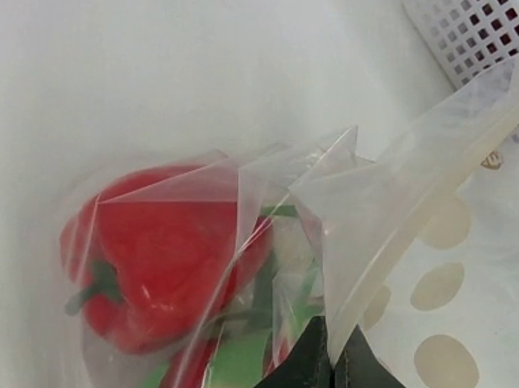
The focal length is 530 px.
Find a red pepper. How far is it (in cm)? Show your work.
Position in the image: (149, 260)
Opposite edges: (111, 185), (205, 318)
Apparent size = √((205 − 111)² + (318 − 185)²) = 163 px
Physical size ≈ 8.1 cm
Depth = focal length × physical size ÷ apparent size = 530 × 8.1 ÷ 163 = 26.3 cm
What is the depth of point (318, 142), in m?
0.336
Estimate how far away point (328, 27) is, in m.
0.357
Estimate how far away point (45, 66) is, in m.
0.264
